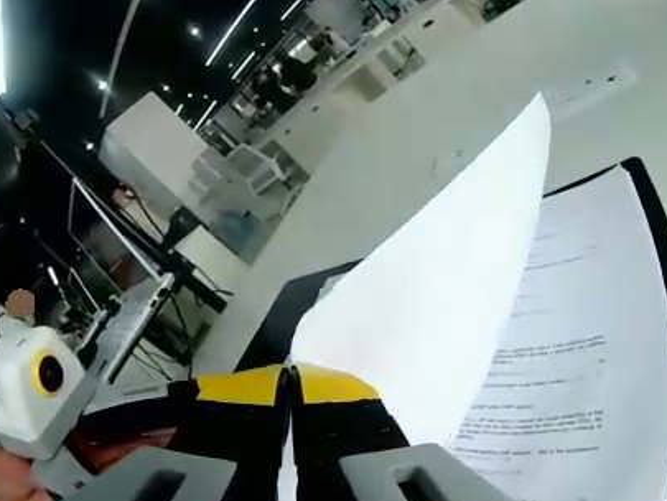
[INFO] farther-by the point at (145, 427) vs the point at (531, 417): 0.04 m
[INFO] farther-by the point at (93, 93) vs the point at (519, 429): 2.95 m
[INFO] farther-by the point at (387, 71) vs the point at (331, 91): 0.58 m
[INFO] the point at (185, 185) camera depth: 4.07 m
